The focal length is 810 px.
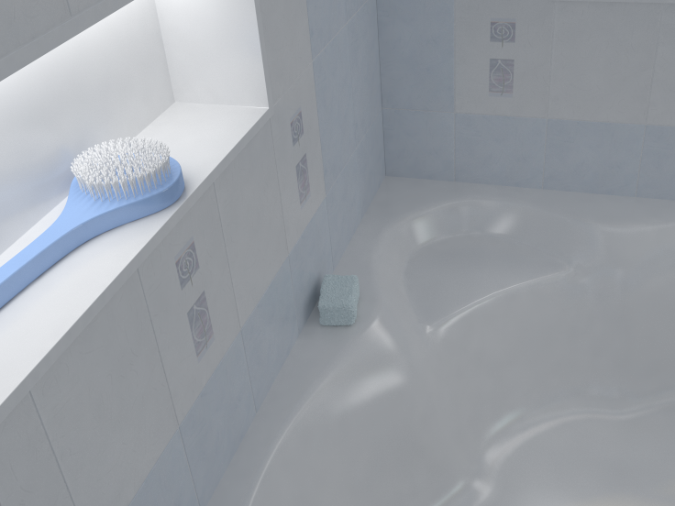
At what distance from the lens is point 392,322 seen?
1.91 meters

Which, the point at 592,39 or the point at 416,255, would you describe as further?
the point at 416,255

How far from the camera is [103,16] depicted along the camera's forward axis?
3.31 feet

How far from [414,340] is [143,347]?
2.82 feet

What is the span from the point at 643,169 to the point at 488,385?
722 millimetres

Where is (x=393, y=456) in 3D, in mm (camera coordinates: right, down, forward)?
(128, 462, 1844)

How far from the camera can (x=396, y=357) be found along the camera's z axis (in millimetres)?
1855

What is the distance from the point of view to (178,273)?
1276mm

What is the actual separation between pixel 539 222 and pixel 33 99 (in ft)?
4.71

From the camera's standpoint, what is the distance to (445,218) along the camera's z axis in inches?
90.0

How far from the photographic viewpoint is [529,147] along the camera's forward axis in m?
2.24

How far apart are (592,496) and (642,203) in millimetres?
793

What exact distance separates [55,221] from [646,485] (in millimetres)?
1504

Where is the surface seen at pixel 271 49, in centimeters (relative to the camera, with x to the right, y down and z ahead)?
(-12, -38, 153)

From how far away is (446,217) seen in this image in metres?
2.29

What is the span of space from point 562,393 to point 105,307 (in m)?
1.43

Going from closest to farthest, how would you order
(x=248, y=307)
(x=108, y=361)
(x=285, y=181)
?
1. (x=108, y=361)
2. (x=248, y=307)
3. (x=285, y=181)

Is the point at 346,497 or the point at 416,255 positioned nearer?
the point at 346,497

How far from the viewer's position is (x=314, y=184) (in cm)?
183

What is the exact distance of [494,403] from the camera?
2.10m

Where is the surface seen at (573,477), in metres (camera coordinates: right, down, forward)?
(0.58, 0.55, 1.98)

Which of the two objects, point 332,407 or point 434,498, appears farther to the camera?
point 434,498

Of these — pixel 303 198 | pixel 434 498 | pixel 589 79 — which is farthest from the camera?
pixel 589 79
